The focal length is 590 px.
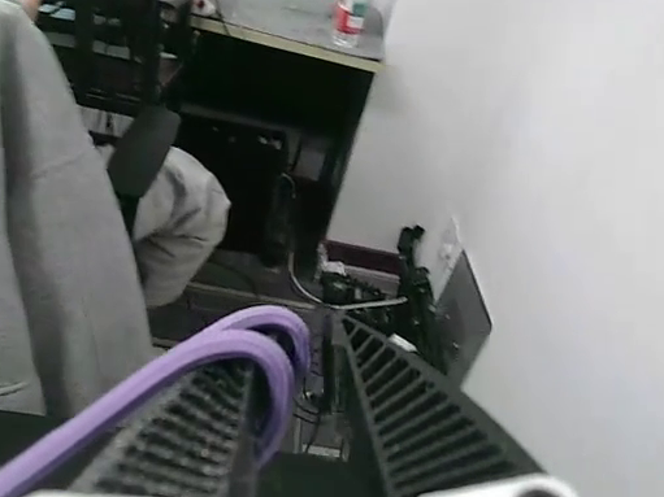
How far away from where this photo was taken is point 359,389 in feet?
0.342

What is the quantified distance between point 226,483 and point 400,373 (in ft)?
0.117

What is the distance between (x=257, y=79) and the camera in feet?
5.170

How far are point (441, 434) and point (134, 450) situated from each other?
0.153ft

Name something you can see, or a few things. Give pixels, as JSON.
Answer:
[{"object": "dark desk", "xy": [269, 100]}, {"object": "pale wall", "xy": [572, 181]}]

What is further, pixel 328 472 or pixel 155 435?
pixel 328 472

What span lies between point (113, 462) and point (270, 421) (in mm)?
30

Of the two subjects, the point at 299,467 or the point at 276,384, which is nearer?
the point at 276,384

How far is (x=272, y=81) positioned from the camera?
5.176ft

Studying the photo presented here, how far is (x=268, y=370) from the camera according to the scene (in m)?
0.113

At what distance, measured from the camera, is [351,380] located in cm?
10.9

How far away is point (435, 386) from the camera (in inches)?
4.08

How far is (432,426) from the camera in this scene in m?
0.095

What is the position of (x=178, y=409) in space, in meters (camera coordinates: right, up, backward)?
(-0.025, -0.027, -0.100)

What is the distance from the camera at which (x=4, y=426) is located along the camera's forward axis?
385 millimetres

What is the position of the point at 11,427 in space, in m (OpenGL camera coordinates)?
(-0.201, -0.112, -0.384)
